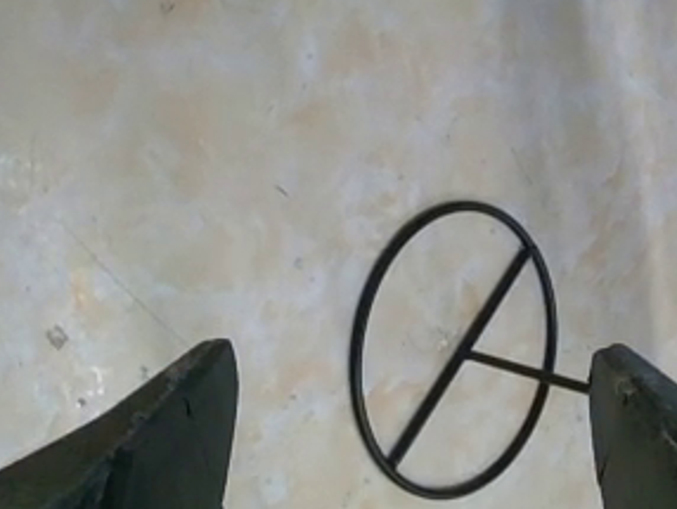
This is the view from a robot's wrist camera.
### Does the point at [377, 204] lie farther from the camera than the point at [31, 424]? Answer yes or no.
yes

### distance from camera to the point at [237, 308] (centimeters)?
36.4

### How far does the camera sit from the point at [327, 368] (centimeters)?
39.5

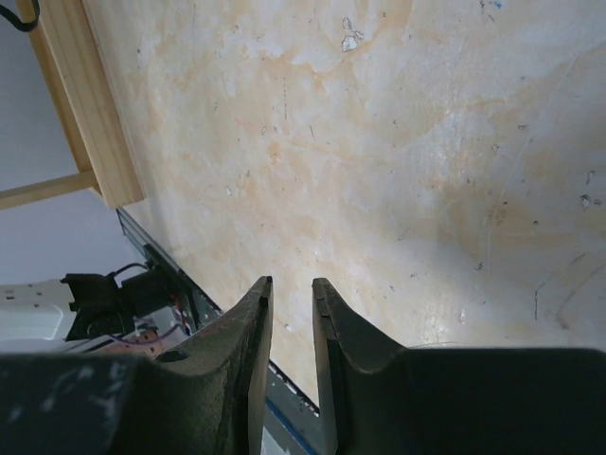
### Does the point at [309, 115] lie farther from the camera than the point at [90, 193]? Answer yes or no.
no

### distance from camera to the point at [132, 318] (centimeters)?
51.9

### How far does the camera sit from the point at [427, 295] (centimeters)?
16.2

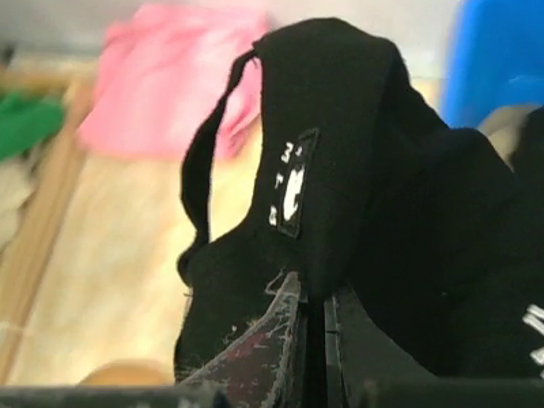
### Does the point at [339, 144] lie farther from the camera than the point at [418, 240]? Answer yes or no.
no

### distance from camera to the point at [310, 302] (centimeters)?
11.8

### How far does the camera sit from the point at [386, 61] (centimeters)?
15.9

